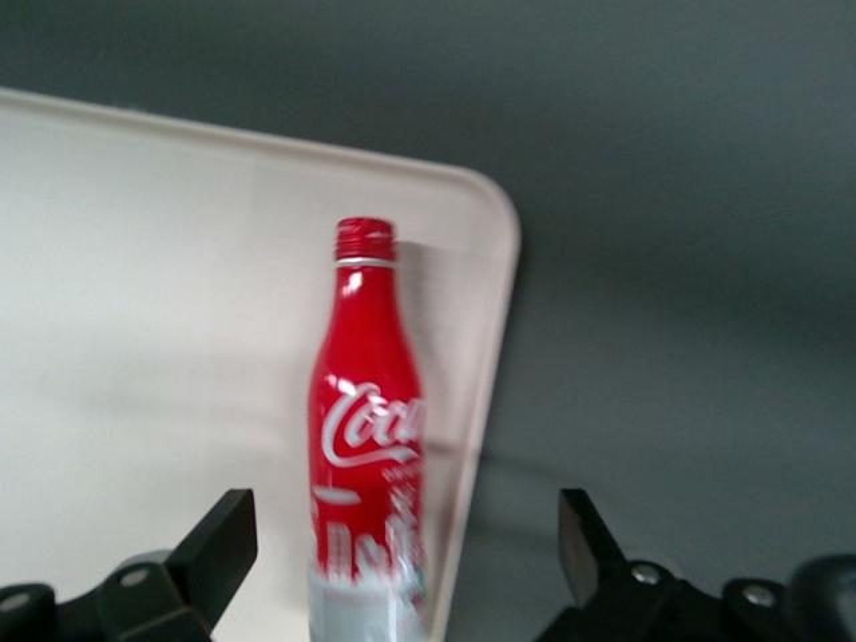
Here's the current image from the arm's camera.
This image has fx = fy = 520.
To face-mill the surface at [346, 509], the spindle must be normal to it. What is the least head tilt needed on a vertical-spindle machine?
about 8 degrees
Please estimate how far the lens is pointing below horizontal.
about 86 degrees
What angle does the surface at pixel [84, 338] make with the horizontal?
about 1 degree
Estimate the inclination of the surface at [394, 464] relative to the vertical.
about 59 degrees
